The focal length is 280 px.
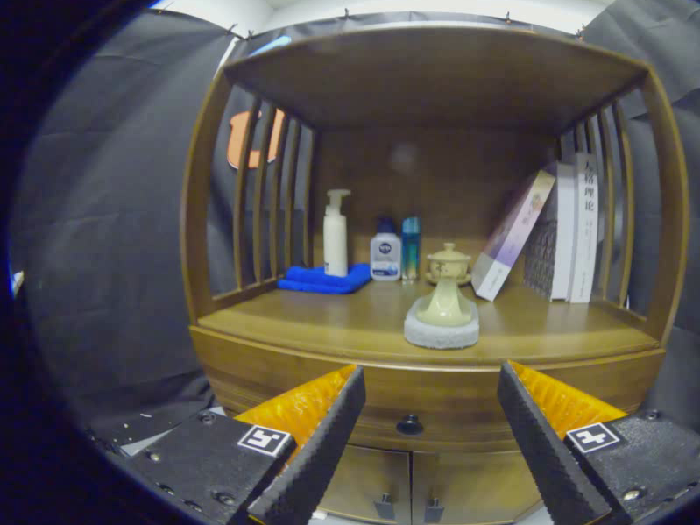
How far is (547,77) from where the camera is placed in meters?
0.227

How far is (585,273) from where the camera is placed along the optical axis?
0.319 meters

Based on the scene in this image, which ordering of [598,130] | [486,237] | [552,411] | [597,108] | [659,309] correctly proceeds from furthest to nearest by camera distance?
[486,237] > [598,130] > [597,108] > [659,309] > [552,411]

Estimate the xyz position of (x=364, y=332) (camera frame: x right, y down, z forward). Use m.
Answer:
(0.013, 0.089, 0.307)

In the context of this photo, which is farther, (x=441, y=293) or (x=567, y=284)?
(x=567, y=284)

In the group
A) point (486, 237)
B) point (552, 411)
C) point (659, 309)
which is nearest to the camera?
point (552, 411)

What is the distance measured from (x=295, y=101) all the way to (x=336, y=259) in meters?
0.359

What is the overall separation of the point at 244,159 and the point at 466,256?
43.8 cm

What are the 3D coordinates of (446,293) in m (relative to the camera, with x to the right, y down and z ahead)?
(0.097, 0.037, 0.275)

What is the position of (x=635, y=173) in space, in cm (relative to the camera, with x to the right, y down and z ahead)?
(92.4, -35.7, 52.4)

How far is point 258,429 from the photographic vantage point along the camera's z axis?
78mm

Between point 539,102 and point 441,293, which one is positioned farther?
point 539,102

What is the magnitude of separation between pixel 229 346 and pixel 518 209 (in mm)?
463

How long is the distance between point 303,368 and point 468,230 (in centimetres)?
44.9

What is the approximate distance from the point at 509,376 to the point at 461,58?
1.292ft

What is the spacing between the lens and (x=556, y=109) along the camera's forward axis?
31.4 cm

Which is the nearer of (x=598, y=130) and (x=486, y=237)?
(x=598, y=130)

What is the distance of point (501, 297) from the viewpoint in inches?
16.03

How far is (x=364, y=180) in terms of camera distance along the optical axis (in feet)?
1.949

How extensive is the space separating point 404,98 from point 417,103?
31 mm

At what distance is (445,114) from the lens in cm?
44.7

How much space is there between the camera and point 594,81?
0.186 meters

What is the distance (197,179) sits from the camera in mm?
311
